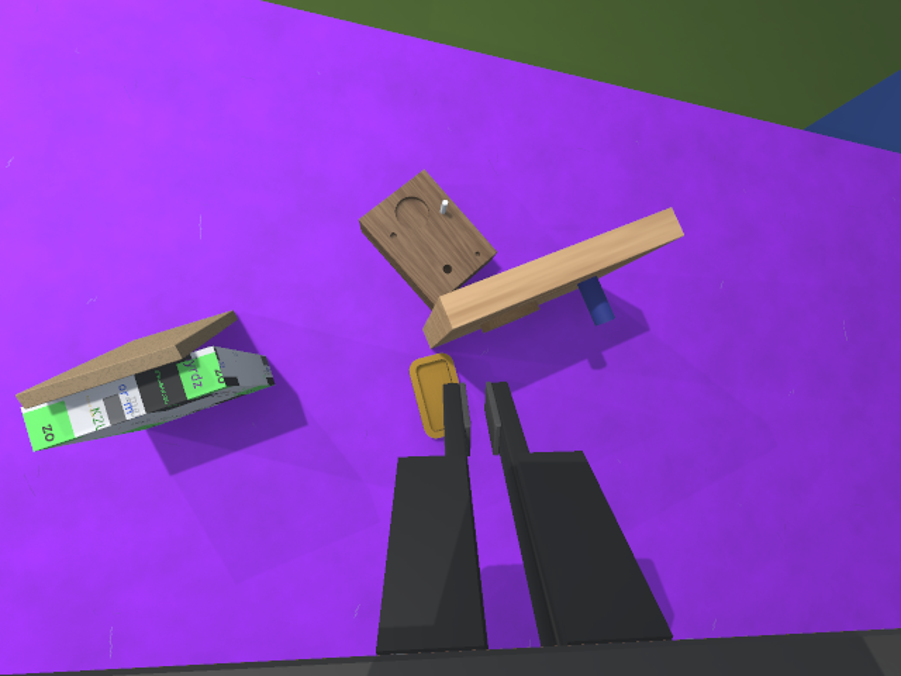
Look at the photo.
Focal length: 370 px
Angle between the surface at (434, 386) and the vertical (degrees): 90 deg
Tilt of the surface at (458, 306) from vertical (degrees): 90 deg
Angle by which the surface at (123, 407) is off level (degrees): 0 deg
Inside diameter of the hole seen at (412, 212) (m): 0.034 m
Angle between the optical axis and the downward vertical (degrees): 11 deg
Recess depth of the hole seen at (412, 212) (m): 0.005 m
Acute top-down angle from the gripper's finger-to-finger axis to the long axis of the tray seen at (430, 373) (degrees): 76 deg
